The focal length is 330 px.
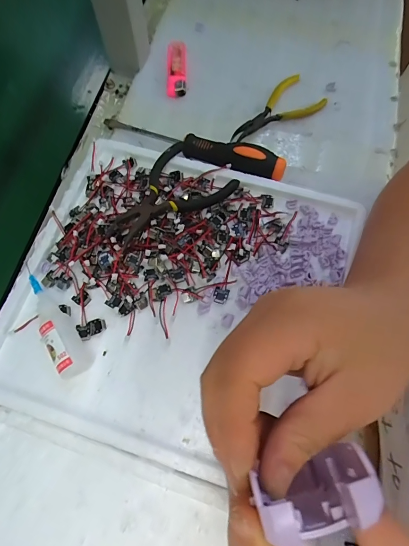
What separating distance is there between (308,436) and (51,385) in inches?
8.08

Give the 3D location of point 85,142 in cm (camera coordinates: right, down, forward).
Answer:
(-13.0, -14.3, 36.6)

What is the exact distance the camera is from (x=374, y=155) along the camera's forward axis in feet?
1.16

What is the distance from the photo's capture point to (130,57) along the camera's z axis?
0.38 m

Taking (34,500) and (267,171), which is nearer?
(34,500)

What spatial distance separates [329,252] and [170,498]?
0.23 m

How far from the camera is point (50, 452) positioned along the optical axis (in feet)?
0.79

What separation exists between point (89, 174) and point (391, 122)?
13.14 inches

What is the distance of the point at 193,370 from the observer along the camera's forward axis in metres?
0.26

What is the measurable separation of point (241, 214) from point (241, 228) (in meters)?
0.01

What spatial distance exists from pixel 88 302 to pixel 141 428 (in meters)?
0.11

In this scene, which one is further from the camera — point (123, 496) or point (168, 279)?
point (168, 279)

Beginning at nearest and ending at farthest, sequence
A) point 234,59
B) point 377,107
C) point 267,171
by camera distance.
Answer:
1. point 267,171
2. point 377,107
3. point 234,59

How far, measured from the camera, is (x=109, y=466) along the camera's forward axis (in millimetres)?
236

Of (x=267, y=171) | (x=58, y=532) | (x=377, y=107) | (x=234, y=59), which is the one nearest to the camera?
(x=58, y=532)

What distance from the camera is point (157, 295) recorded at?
28.2 cm

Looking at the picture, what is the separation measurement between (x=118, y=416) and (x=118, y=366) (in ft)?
0.12

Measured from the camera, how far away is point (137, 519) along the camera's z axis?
0.753ft

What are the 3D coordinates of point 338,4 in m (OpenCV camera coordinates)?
(0.185, -0.369, 0.460)

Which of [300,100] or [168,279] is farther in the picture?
[300,100]

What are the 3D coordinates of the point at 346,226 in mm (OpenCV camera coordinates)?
(130, -43, 306)

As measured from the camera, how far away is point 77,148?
36.7 cm

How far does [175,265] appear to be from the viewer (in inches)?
11.50
